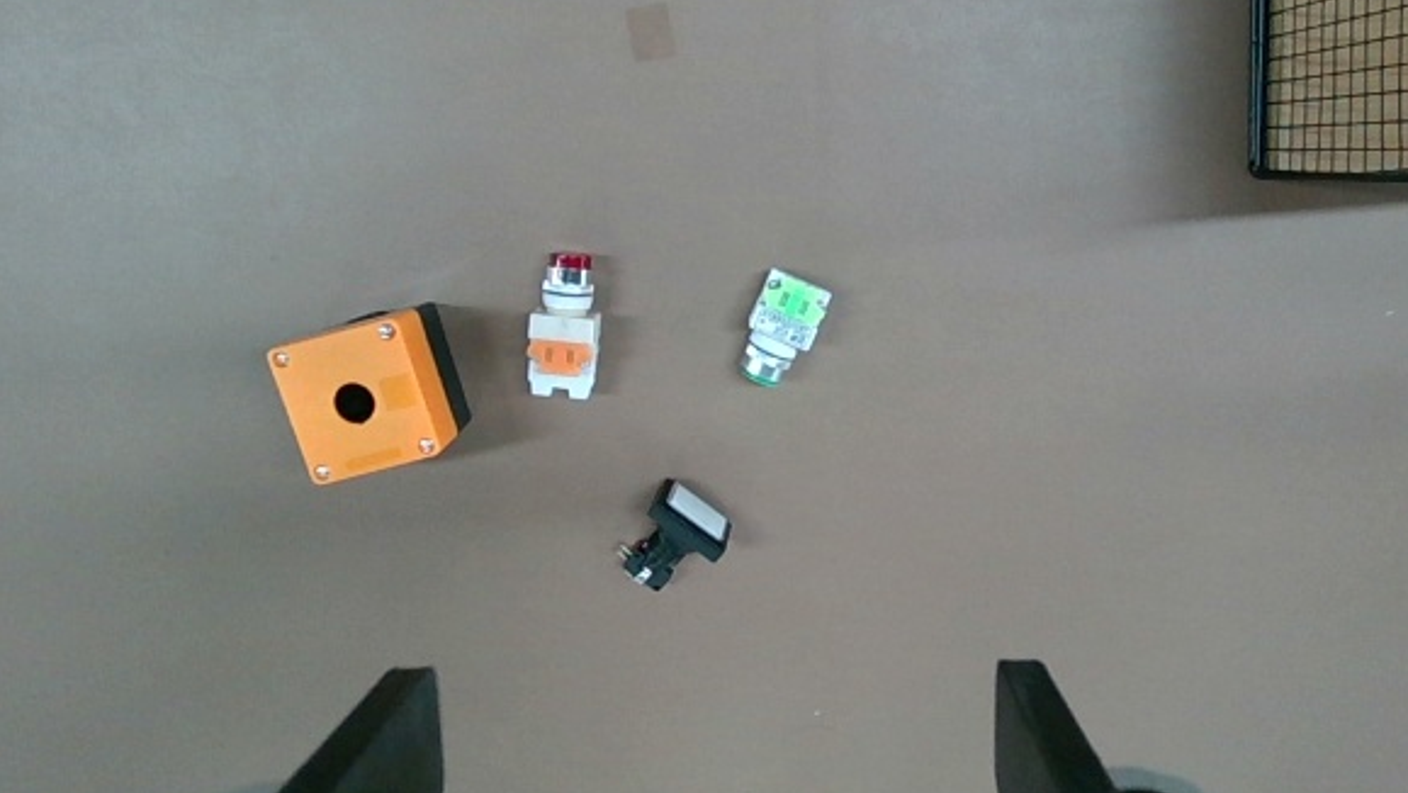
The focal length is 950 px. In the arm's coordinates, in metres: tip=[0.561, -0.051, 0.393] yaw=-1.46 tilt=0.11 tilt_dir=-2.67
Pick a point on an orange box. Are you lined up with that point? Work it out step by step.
Orange box: pixel (373, 397)
Going straight down, the gripper lands at: (739, 307)
Error right in the picture ≈ -0.197 m
Error up in the picture ≈ -0.036 m
Picture right, in the arm's axes = (cos(yaw), sin(yaw)) = (cos(-1.46), sin(-1.46)) = (0.111, -0.994)
Picture up, in the arm's axes = (-sin(yaw), cos(yaw)) = (0.994, 0.111)
Move = error right × picture right + error up × picture up = -0.197 × (0.111, -0.994) + (-0.036) × (0.994, 0.111) = (-0.058, 0.192) m
New position = tip + move = (0.561, -0.051) + (-0.058, 0.192) = (0.503, 0.141) m
Distance to move = √((-0.058)² + 0.192²) = 0.201 m
Lined up (within 0.02 m)? 0.201 ≥ 0.02, so no
